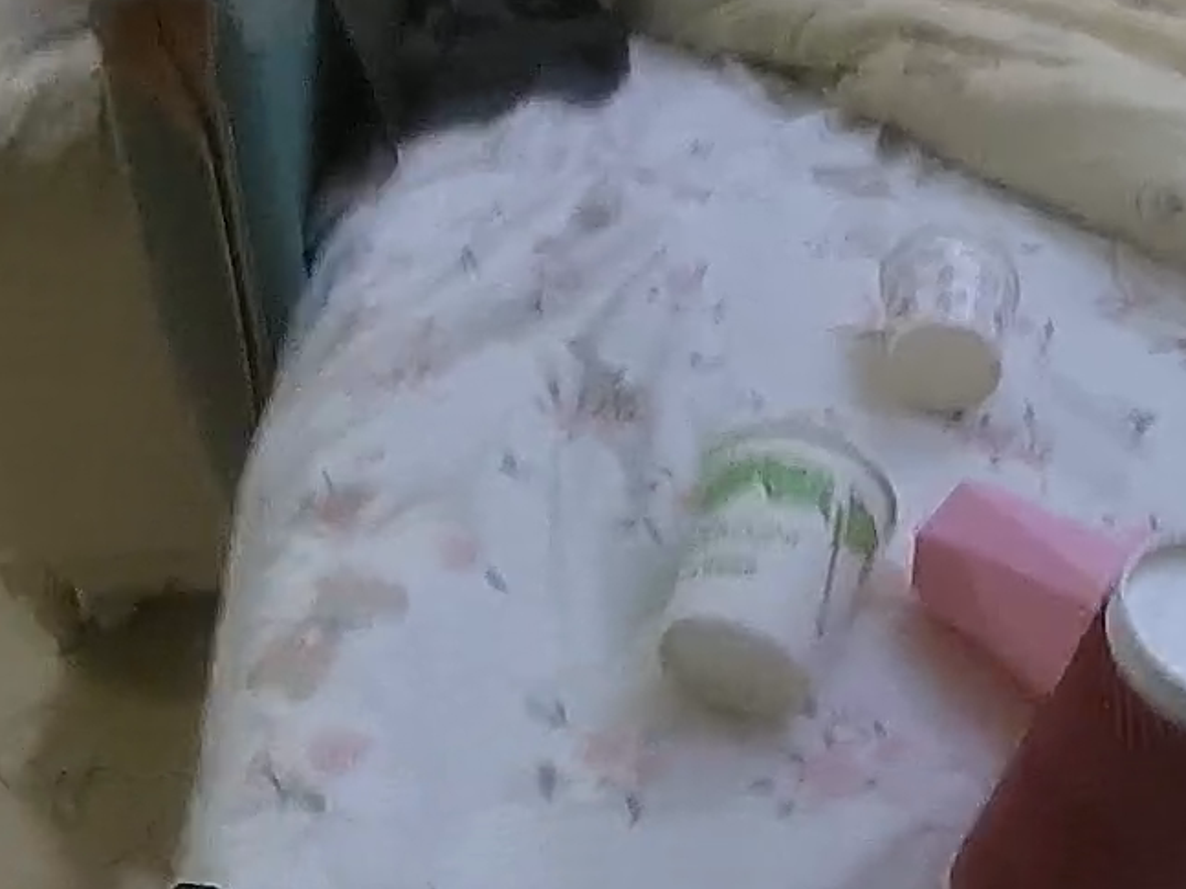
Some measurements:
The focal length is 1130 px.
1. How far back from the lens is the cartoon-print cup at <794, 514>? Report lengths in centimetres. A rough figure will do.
37 centimetres.
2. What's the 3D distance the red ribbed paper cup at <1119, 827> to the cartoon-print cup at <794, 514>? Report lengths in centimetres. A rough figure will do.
15 centimetres.
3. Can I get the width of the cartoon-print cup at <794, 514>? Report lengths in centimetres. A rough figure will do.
6 centimetres.
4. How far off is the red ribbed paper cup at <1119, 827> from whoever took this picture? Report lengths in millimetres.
256 millimetres.
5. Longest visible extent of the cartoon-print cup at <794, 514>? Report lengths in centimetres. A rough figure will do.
10 centimetres.
